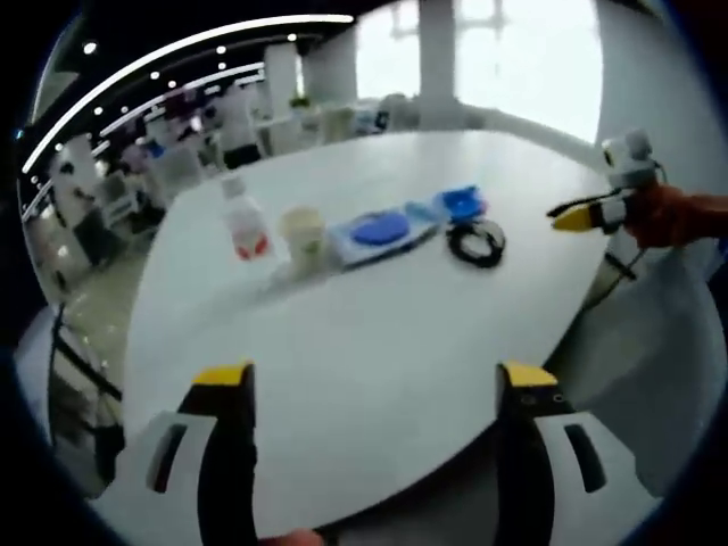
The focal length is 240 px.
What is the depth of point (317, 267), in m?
0.37
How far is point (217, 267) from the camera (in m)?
0.39
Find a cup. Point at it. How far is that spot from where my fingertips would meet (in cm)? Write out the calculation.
Where the fingertips would meet: pixel (368, 360), depth ≈ 12.4 cm
Cup: pixel (302, 224), depth ≈ 33.0 cm
Ahead = object depth - fingertip depth = 33.0 - 12.4 = 20.6 cm
Right of the fingertips ≈ -9.8 cm
Down from the fingertips ≈ -11.1 cm
Straight-line distance = √(ahead² + right² + down²) = √(20.6² + (-9.8)² + (-11.1)²) = 25.4 cm
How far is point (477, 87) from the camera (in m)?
1.96
